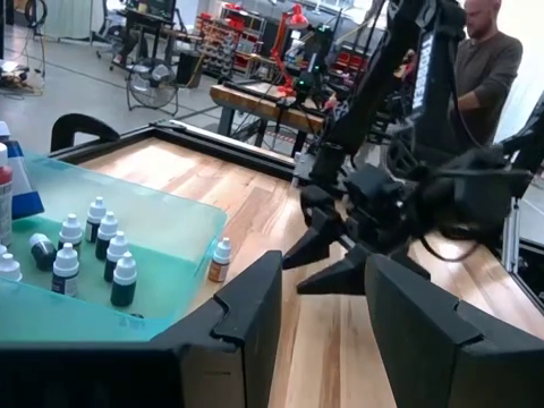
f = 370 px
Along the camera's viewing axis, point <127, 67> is 4513 mm out.
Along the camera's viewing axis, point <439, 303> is 71 mm out.
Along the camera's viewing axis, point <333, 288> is 354 mm out.
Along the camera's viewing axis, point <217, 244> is 381 mm out.
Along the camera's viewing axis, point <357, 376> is 314 mm out.
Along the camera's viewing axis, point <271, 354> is 87 mm out.
